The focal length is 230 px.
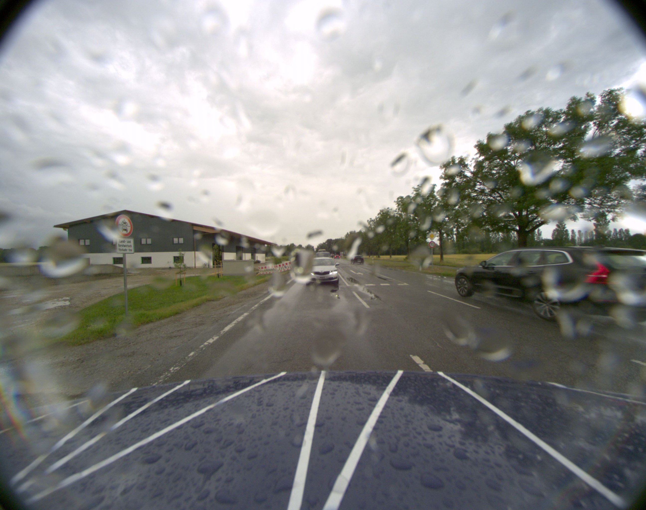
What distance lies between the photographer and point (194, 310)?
25.9 ft

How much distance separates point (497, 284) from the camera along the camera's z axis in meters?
6.37

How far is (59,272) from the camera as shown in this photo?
26813 millimetres

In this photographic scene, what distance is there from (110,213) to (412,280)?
5099cm

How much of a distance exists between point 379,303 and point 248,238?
66991 millimetres

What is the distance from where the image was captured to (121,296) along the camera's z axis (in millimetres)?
12809

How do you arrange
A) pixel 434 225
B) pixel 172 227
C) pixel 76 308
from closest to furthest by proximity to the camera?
1. pixel 76 308
2. pixel 434 225
3. pixel 172 227

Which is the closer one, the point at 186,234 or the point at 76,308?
the point at 76,308

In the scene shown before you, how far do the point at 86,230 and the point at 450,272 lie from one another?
58.2 m

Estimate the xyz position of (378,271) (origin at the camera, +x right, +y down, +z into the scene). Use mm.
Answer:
(4841, 1278, 20303)

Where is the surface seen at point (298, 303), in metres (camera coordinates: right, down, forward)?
(-0.90, 1.59, 7.87)

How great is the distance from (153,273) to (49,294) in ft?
43.7

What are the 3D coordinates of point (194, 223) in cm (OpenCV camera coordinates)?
(-2284, -609, 4003)

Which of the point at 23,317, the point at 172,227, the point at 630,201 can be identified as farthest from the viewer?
the point at 172,227

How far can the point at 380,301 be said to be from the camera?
310 inches

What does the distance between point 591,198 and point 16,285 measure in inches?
1777

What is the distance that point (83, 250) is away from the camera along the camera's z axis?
134 ft

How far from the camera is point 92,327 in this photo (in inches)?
272

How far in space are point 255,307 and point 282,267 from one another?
82.1 ft

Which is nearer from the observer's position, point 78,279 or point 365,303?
point 365,303

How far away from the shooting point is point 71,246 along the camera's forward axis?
40916 millimetres

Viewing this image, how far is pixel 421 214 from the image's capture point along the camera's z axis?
3764cm

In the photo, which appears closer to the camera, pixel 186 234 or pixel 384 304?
pixel 384 304
